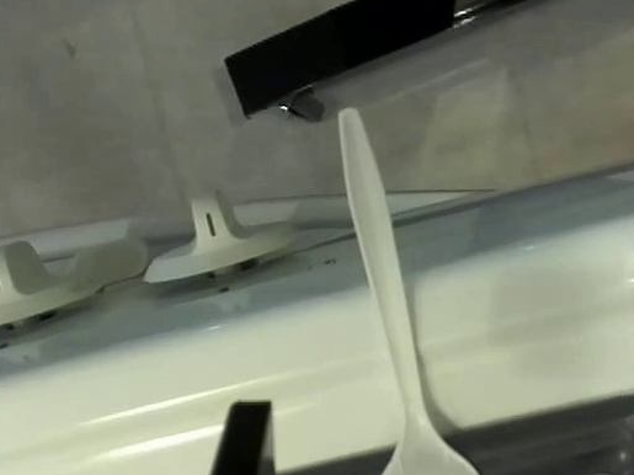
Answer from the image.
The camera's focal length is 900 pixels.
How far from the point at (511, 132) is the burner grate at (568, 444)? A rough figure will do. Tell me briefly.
Close to 969 millimetres.
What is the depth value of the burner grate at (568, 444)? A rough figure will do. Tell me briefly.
Estimated at 243 millimetres.
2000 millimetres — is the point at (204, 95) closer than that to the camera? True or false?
True.
